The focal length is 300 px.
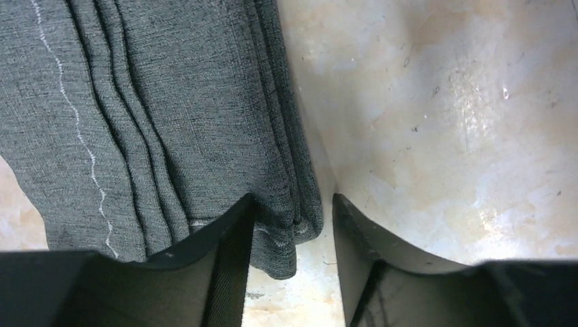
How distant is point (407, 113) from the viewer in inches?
5.01

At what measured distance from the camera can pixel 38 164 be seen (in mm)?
152

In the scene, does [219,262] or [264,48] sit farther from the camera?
[264,48]

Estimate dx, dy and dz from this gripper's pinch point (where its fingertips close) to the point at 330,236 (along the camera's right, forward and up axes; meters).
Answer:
(0.020, 0.013, -0.021)

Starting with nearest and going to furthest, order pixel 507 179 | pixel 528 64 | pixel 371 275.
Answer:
1. pixel 371 275
2. pixel 528 64
3. pixel 507 179

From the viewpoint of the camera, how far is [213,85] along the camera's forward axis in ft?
0.41

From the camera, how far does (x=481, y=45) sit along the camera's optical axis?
0.367 ft

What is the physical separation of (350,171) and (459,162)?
4.9 centimetres

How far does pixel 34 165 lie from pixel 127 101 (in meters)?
0.07

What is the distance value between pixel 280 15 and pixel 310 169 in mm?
68

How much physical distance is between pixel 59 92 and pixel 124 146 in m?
0.04

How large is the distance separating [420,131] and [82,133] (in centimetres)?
15.9

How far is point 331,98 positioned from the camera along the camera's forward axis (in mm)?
130

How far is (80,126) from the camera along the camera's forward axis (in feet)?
0.46

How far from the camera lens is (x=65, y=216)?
165 millimetres

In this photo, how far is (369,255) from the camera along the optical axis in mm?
74

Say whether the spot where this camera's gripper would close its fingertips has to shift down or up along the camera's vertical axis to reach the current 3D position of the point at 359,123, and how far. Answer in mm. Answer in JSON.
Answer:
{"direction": "up", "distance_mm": 37}

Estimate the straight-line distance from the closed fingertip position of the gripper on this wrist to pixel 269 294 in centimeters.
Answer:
7.8

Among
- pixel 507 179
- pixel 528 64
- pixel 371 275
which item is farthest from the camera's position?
pixel 507 179

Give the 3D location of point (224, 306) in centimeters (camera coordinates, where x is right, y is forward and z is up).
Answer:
(-1.9, 7.9, -3.9)

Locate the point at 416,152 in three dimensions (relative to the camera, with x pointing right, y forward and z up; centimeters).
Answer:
(5.6, 13.4, 0.5)

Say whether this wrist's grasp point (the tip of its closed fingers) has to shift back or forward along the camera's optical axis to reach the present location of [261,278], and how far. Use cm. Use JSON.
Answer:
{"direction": "forward", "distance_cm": 3.6}

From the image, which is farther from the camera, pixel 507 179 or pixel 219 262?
pixel 507 179

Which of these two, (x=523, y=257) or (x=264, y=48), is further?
(x=523, y=257)

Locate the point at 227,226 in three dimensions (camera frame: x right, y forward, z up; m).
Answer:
(-0.022, 0.099, -0.021)

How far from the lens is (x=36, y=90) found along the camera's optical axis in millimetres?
136

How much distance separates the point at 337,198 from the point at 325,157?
2.1 centimetres
